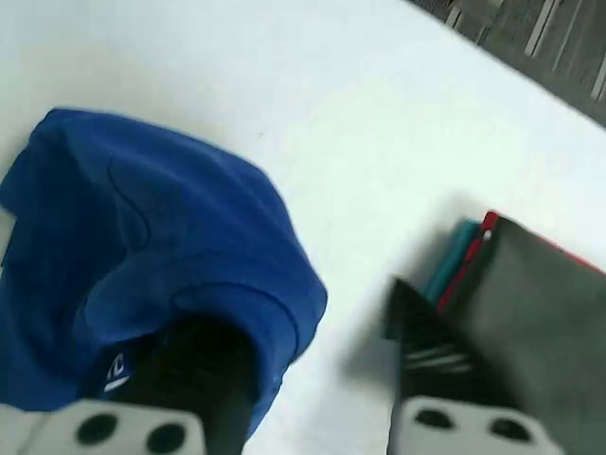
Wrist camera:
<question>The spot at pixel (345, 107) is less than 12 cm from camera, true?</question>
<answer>no</answer>
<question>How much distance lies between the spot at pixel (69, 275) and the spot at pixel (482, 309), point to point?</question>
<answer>Looks like 229 mm.</answer>
